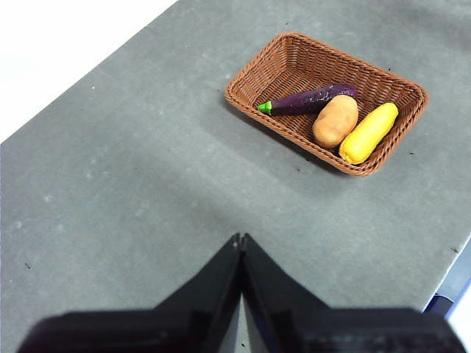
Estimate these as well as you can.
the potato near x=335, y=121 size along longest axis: 9 centimeters
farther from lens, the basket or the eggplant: The basket
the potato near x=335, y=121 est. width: 6 centimeters
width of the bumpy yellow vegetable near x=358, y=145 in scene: 4 centimeters
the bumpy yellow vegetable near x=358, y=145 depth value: 49 centimeters
